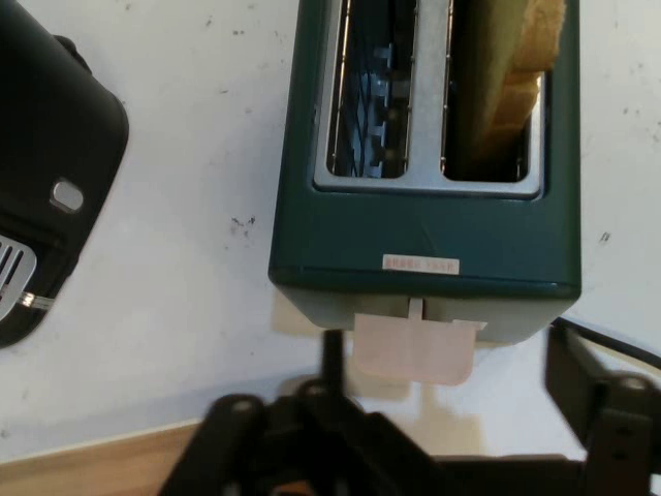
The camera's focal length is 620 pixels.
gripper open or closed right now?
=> The gripper is open, with its fingers spread apart.
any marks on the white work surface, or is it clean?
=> It has small dark specks and scuffs scattered across it.
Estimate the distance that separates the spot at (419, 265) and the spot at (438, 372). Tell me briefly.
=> Best guess: 0.046 metres.
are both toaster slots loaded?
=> No, the right slot has bread in it and the left one is empty.
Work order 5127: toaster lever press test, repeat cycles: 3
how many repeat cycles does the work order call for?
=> 3 cycles
